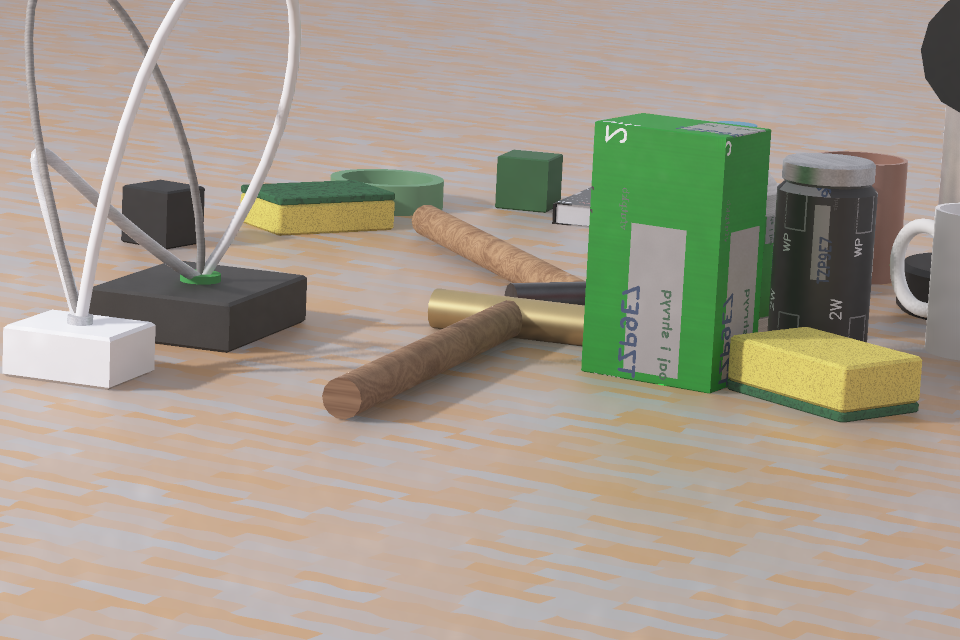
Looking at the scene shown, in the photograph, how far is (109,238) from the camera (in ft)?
7.96

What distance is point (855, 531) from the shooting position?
1671mm

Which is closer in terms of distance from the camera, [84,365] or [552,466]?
[552,466]

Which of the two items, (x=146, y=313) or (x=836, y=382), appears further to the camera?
(x=146, y=313)

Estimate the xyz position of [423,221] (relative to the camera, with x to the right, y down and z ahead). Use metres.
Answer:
(-0.044, -0.076, 2.470)

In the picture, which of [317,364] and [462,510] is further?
[317,364]

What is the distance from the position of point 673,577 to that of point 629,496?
158 millimetres

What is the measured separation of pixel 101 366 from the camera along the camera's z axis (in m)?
1.91

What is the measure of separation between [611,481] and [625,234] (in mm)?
287

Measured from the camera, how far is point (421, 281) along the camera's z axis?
2312 mm

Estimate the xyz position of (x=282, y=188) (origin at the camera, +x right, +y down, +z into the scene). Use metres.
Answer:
(-0.155, -0.103, 2.512)

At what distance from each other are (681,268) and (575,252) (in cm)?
48.4

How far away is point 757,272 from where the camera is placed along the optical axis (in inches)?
79.40

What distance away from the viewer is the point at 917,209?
276.0 centimetres

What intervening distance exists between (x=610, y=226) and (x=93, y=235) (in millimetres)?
324

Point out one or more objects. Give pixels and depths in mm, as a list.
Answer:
- hammer (453,344): 1998 mm
- jar (824,244): 2047 mm

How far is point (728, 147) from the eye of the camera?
195.8 cm

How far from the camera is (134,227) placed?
202.7 cm
